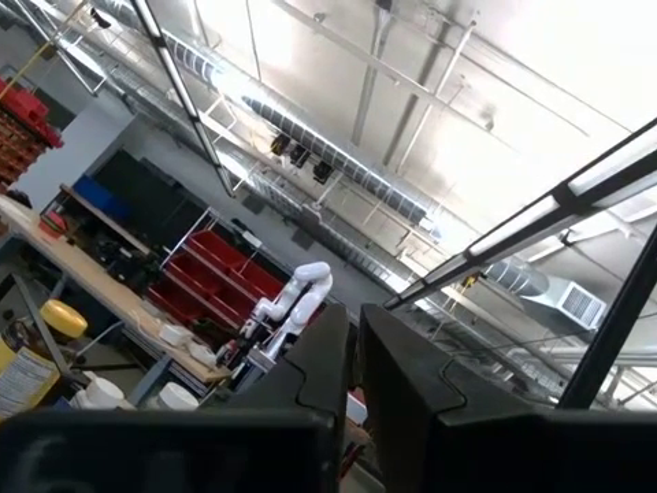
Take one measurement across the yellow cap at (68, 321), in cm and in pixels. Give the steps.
Actual size ≈ 4.8 cm
Opposite edges: (44, 305), (84, 332)
Size in pixels = √((84 - 44)² + (332 - 305)²) = 48 px
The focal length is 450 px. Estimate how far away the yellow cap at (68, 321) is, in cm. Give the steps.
Distance = focal length · actual size / size in pixels = 450 · 4.8 / 48 = 45.0 cm
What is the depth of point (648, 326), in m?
3.08
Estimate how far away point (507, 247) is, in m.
2.82
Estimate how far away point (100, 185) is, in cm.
476.8
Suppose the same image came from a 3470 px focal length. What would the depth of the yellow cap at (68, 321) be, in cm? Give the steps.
Distance = focal length · actual size / size in pixels = 3470 · 4.8 / 48 = 347.0 cm
